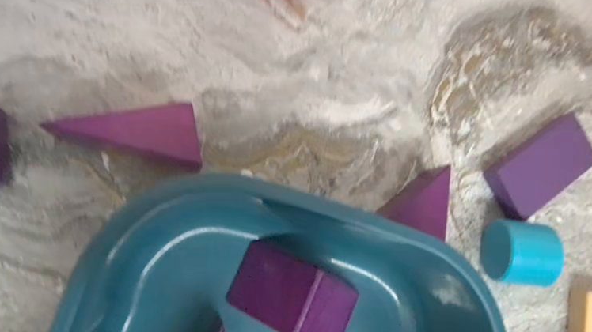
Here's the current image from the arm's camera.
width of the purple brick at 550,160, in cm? 3.2 cm
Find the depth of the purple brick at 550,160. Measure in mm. 282 mm
